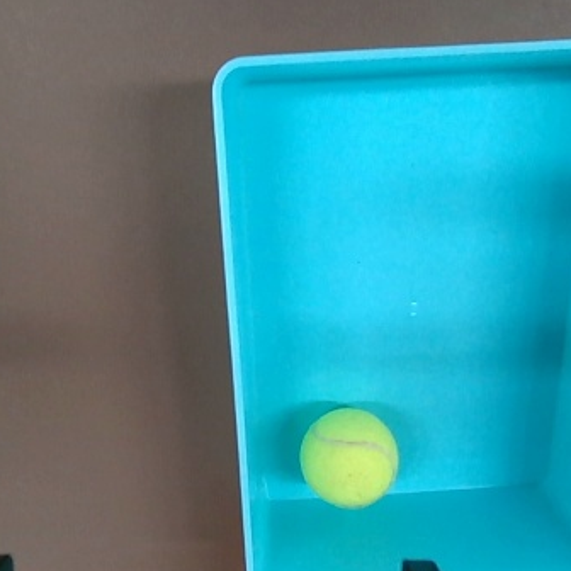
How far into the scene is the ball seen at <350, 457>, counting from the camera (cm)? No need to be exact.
From where the picture was taken, the ball seen at <350, 457> is about 42cm away.
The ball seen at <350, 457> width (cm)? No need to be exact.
In reality, the ball seen at <350, 457> is 6cm wide.
